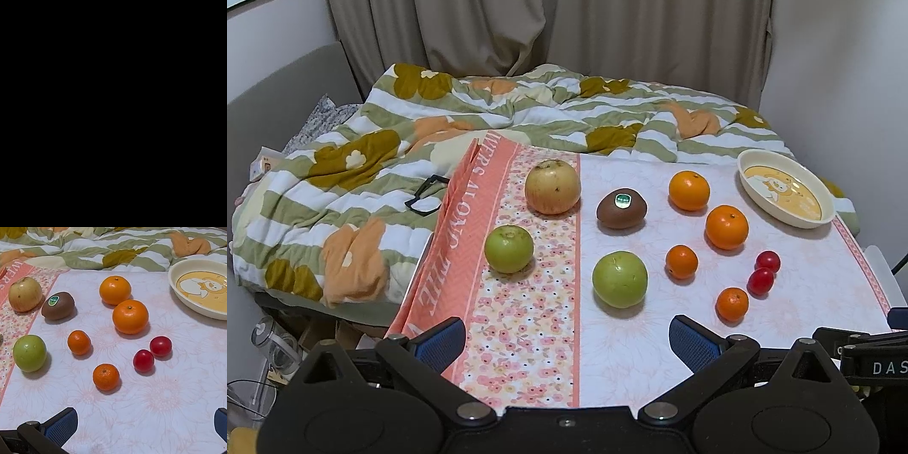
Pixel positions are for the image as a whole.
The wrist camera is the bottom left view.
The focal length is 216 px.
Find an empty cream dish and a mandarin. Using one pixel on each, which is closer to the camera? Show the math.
Empty cream dish: at (216, 289), depth ~ 43.9 cm
Mandarin: at (105, 377), depth ~ 27.9 cm
Comparison: 27.9 < 43.9
Closer: mandarin
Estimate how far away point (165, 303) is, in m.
0.41
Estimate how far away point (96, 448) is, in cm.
24.7
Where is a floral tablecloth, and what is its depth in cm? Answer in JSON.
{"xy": [170, 389], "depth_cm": 30.1}
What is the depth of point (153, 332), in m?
0.36
